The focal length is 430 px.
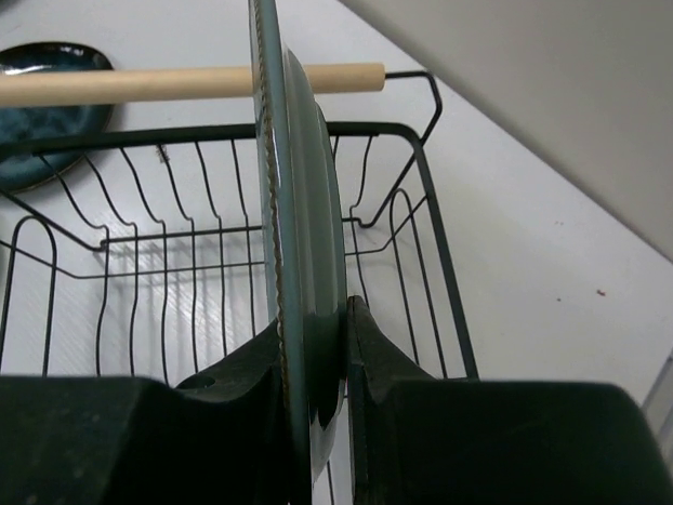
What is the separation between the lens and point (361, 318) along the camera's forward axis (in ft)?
0.38

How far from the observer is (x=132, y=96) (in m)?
0.26

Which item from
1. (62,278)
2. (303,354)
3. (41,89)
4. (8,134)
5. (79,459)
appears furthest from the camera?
(8,134)

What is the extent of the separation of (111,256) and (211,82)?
0.24 meters

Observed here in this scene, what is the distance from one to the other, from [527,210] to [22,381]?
519 mm

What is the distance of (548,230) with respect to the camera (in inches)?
18.94

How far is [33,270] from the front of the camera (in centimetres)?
40.6

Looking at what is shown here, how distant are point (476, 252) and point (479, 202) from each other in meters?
0.06

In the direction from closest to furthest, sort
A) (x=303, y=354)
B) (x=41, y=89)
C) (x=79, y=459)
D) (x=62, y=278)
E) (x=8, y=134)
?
(x=79, y=459) → (x=303, y=354) → (x=41, y=89) → (x=62, y=278) → (x=8, y=134)

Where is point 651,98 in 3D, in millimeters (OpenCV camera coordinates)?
(284, -138, 372)

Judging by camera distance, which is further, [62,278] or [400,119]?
[400,119]

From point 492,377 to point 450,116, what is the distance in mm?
309

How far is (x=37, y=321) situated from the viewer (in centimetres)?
39.3

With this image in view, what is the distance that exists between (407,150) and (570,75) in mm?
180

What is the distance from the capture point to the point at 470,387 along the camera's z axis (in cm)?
3.4

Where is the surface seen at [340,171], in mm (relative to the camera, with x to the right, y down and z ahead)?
(4, -91, 475)

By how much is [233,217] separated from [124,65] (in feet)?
0.76

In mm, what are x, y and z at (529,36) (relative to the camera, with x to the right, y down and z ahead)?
(191, -214, 410)

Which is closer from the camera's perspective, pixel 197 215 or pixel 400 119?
pixel 197 215

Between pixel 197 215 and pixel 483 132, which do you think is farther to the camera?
pixel 483 132

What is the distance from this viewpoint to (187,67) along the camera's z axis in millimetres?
506

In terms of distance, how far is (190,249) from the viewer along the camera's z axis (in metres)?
0.43

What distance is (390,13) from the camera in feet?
1.69
